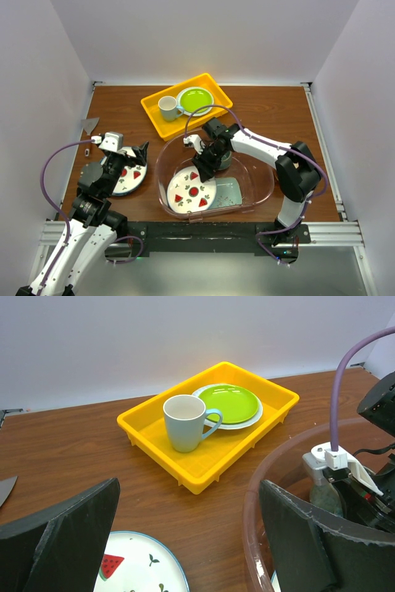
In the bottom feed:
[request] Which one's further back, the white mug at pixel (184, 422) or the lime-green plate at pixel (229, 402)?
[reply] lime-green plate
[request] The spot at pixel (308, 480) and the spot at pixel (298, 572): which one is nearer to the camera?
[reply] spot at pixel (298, 572)
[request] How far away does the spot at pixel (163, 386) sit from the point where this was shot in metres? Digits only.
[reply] 0.703
